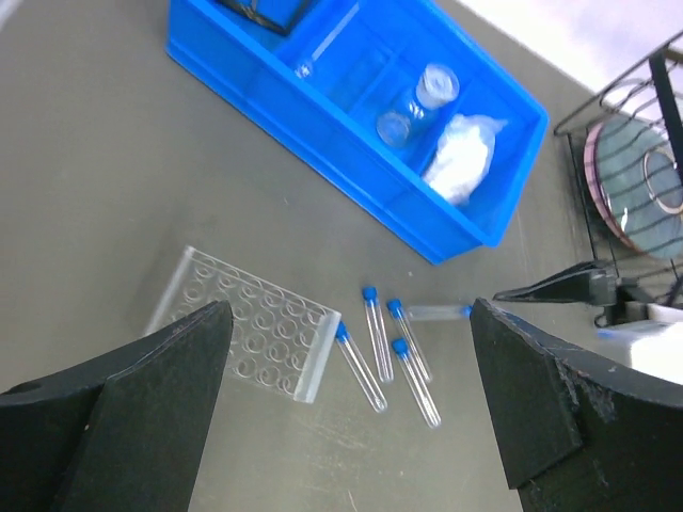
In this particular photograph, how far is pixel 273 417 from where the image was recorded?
0.335 meters

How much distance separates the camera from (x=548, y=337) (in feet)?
0.340

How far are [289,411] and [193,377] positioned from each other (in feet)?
0.805

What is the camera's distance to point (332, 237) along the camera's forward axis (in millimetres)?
400

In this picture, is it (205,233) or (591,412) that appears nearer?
(591,412)

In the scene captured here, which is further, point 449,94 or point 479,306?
point 449,94

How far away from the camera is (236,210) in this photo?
367 millimetres

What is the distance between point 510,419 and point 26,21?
44.7cm

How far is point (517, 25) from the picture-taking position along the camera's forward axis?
615 millimetres

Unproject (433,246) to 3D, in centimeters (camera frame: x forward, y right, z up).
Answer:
(42.0, 8.7, 1.0)

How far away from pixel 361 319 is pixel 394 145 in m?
0.192

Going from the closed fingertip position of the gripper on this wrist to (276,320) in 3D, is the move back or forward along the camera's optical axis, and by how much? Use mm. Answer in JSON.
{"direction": "forward", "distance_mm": 206}

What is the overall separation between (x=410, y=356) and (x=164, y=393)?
0.324 meters

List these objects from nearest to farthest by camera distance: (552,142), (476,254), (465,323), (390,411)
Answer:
(390,411) < (465,323) < (476,254) < (552,142)

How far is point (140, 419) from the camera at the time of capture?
0.087m

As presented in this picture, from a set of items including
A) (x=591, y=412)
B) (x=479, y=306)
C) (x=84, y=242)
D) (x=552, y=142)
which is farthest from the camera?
(x=552, y=142)

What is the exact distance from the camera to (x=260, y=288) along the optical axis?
0.357m

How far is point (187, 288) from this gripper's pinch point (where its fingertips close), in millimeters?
225

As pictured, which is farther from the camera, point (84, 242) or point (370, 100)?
point (370, 100)

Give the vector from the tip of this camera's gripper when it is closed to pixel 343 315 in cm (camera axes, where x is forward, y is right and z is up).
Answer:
(23.4, -0.5, -3.5)

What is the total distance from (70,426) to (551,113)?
2.217 feet

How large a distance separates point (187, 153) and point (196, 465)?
0.995 feet

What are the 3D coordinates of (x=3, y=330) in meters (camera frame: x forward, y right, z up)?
(0.278, -0.232, -0.050)

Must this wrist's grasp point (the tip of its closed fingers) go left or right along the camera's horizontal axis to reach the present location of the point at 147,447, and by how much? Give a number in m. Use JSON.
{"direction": "left", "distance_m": 0.045}

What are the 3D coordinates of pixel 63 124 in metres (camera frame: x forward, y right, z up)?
(0.327, -0.225, 0.105)

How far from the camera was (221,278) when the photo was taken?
346 millimetres

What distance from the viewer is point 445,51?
0.444m
